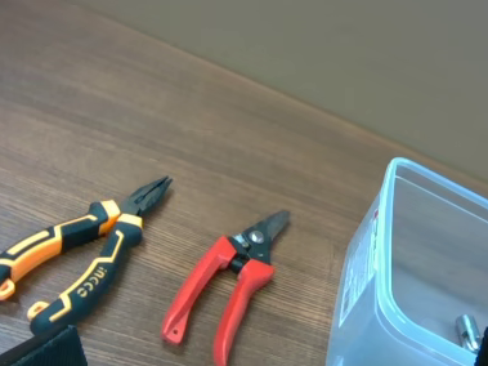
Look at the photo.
Question: Is the gripper to the right or left of the container at column 451, row 259 in the image?
Answer: left

Question: For the pliers at column 110, row 219 to end up at the container at column 451, row 259, does it shift right or left?
Answer: right

